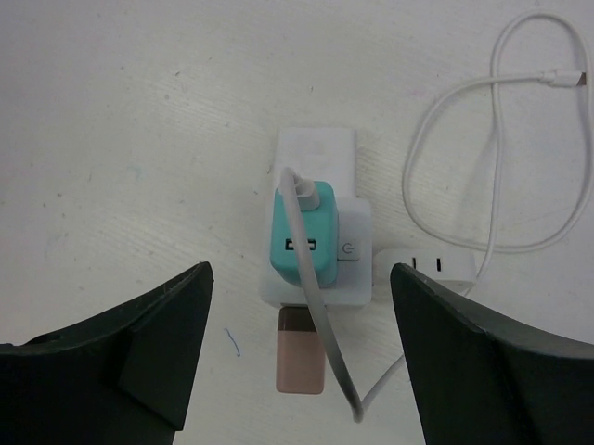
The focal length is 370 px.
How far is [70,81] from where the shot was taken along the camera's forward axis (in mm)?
280

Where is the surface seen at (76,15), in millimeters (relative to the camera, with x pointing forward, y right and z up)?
(277, -175, 164)

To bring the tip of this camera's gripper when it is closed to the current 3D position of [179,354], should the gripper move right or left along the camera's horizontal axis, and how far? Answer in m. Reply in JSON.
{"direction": "left", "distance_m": 0.037}

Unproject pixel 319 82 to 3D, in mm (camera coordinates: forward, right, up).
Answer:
(262, 11, 105)

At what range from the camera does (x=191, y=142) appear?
0.273m

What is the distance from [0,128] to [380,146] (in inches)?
11.76

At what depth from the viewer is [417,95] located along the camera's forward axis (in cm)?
25.6

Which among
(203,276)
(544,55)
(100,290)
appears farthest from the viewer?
(100,290)

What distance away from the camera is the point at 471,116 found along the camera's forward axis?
253 millimetres

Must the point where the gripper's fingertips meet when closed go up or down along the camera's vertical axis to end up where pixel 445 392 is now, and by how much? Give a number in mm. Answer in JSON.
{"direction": "down", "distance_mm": 23}

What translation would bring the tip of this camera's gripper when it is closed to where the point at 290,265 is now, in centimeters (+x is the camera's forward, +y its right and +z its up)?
(-0.6, -0.4, 0.3)

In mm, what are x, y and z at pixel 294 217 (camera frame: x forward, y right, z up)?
(132, -4, 4)

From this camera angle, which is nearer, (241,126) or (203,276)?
(203,276)

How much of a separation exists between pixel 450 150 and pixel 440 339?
195mm

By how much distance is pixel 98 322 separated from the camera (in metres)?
0.087

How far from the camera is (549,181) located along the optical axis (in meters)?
0.251

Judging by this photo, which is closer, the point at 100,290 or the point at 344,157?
the point at 344,157

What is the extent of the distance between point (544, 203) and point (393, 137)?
0.114 meters

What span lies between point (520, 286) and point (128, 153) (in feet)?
1.002

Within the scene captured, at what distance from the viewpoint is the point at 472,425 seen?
0.253ft

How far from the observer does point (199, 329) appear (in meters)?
0.130

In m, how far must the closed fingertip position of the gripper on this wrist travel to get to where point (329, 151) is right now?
0.131

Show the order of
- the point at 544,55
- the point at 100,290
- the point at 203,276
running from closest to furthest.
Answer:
1. the point at 203,276
2. the point at 544,55
3. the point at 100,290

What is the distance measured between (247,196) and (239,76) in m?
0.088

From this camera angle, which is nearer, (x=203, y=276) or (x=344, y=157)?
(x=203, y=276)

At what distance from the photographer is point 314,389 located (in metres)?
0.193

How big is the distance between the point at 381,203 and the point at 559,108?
0.449ft
